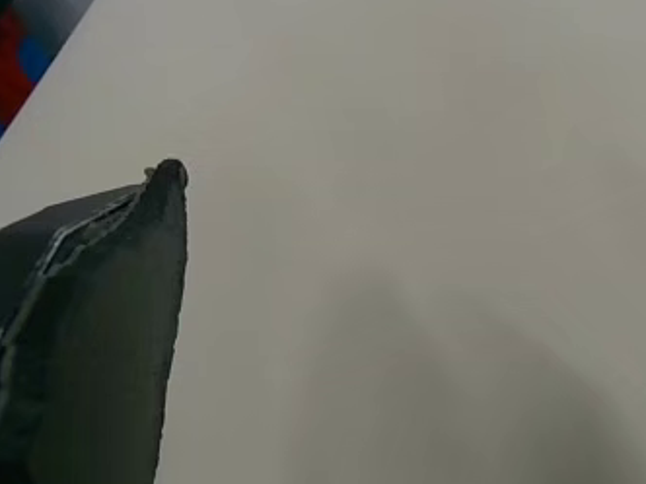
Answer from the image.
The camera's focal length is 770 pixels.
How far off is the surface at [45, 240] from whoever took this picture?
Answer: 72 mm.
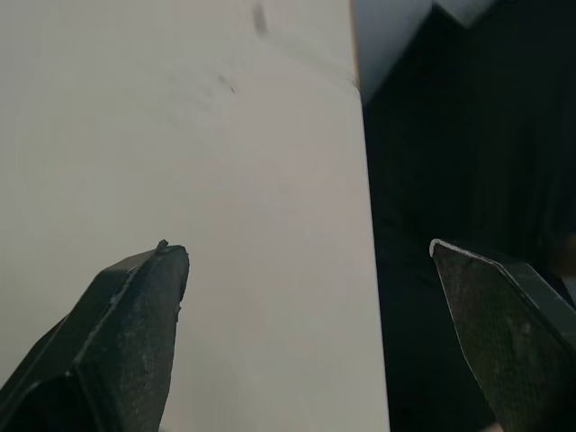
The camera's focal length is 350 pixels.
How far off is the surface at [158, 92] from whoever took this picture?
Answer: 229 mm.
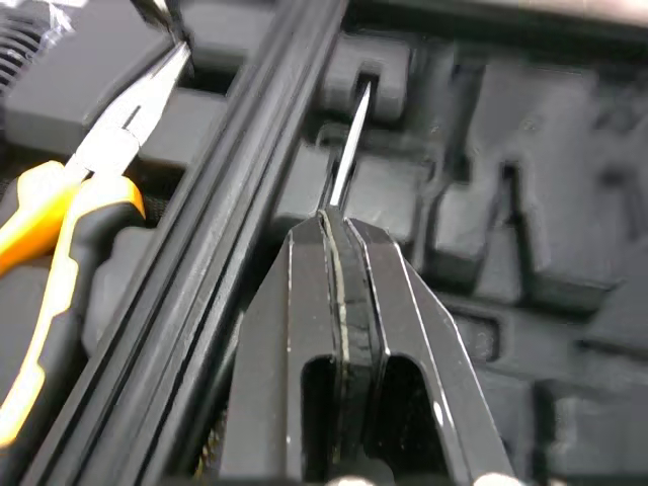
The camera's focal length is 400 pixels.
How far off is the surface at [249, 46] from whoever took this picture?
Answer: 139 mm.
